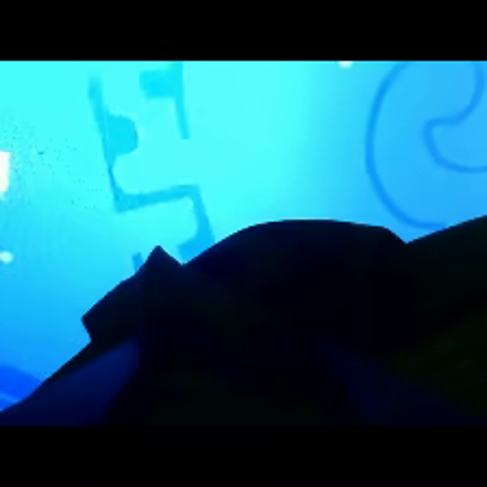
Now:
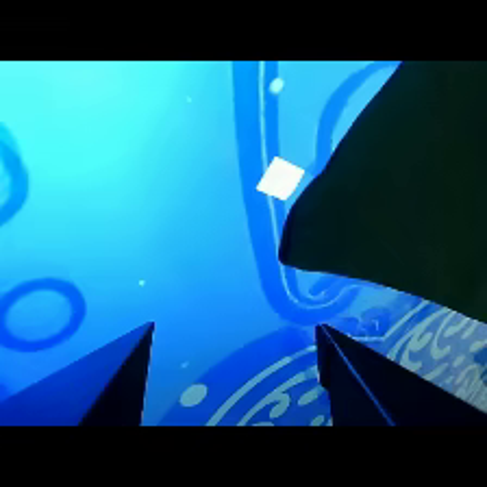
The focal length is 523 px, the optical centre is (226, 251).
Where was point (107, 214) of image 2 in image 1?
out of view
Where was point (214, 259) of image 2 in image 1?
out of view
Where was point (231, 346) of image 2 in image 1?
out of view
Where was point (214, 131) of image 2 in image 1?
out of view
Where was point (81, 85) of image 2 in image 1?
out of view
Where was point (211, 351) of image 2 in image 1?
out of view
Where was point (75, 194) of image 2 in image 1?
out of view
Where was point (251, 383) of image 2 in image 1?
out of view
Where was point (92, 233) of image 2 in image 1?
out of view
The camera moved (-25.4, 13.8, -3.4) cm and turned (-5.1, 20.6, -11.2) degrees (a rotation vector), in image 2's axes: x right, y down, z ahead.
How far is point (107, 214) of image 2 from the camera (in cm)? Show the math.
In image 1: out of view, so can't triangulate
Estimated depth ≈ 20.4 cm
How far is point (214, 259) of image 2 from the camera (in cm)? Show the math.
In image 1: out of view, so can't triangulate
Estimated depth ≈ 24.3 cm
